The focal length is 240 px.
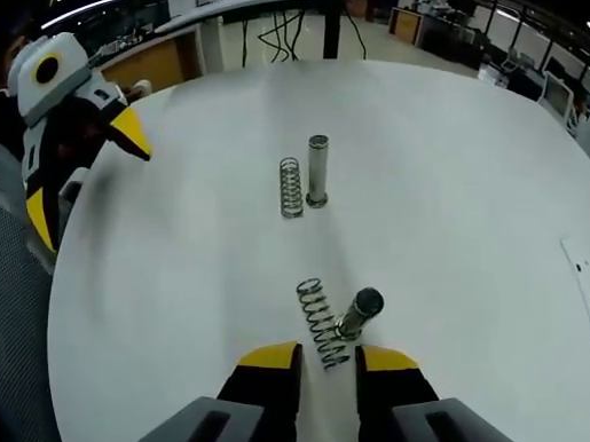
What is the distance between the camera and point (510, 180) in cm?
20.1

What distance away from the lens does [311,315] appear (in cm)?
13.7

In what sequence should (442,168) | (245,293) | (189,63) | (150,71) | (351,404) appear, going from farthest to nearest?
(189,63), (150,71), (442,168), (245,293), (351,404)

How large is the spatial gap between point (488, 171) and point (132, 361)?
380 mm

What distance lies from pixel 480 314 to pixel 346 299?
0.101 metres

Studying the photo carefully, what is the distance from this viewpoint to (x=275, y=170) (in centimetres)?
21.0

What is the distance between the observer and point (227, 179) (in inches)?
8.15

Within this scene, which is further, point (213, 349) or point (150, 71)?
point (150, 71)

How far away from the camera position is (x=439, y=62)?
295.6 centimetres

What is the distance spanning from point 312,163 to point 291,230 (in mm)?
50

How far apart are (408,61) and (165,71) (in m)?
3.176

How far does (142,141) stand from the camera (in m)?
0.138

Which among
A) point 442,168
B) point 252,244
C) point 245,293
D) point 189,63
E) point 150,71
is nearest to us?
point 245,293

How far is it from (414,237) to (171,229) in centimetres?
19.0

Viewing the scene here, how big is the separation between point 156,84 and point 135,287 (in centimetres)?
203.9

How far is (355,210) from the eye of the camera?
180 millimetres

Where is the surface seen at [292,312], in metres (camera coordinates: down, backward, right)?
(0.055, -0.139, -0.002)

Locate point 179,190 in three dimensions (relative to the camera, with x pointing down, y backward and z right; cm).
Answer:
(-2.9, -20.4, -10.7)

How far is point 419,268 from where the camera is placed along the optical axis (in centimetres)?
15.0

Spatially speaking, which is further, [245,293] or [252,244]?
[252,244]

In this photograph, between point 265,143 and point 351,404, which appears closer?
point 351,404

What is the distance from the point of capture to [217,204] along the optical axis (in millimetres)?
191

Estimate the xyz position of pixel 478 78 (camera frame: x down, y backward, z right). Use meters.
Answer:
(-2.632, -2.784, 3.059)
